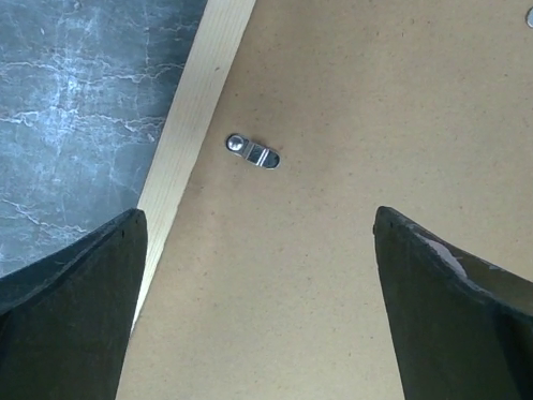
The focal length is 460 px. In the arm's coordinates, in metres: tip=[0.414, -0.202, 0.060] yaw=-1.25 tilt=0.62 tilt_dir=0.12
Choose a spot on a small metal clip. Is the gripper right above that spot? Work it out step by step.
Small metal clip: pixel (242, 147)
Going straight down, the gripper lands at: (245, 181)
Offset right in the image: about -0.001 m
Offset up in the image: about 0.014 m
Image right, in the arm's axes = (cos(yaw), sin(yaw)) = (cos(-1.25), sin(-1.25)) = (0.315, -0.949)
Image up, in the arm's axes = (-sin(yaw), cos(yaw)) = (0.949, 0.315)
Move = offset right * image right + offset up * image up = -0.001 * (0.315, -0.949) + 0.014 * (0.949, 0.315) = (0.013, 0.005) m
Goal = tip + move = (0.414, -0.202) + (0.013, 0.005) = (0.427, -0.197) m
Length of the move = sqrt(0.013^2 + 0.005^2) = 0.014 m
Lined up (within 0.02 m)? 0.014 < 0.02, so yes
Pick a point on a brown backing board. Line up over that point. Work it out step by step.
Brown backing board: pixel (523, 133)
Going straight down, the gripper lands at: (245, 181)
Offset right in the image: about 0.123 m
Offset up in the image: about 0.015 m
Image right, in the arm's axes = (cos(yaw), sin(yaw)) = (cos(-1.25), sin(-1.25)) = (0.315, -0.949)
Image up, in the arm's axes = (-sin(yaw), cos(yaw)) = (0.949, 0.315)
Move = offset right * image right + offset up * image up = 0.123 * (0.315, -0.949) + 0.015 * (0.949, 0.315) = (0.053, -0.112) m
Goal = tip + move = (0.414, -0.202) + (0.053, -0.112) = (0.467, -0.314) m
Length of the move = sqrt(0.053^2 + (-0.112)^2) = 0.124 m
Already lined up (within 0.02 m)? 0.124 >= 0.02, so no
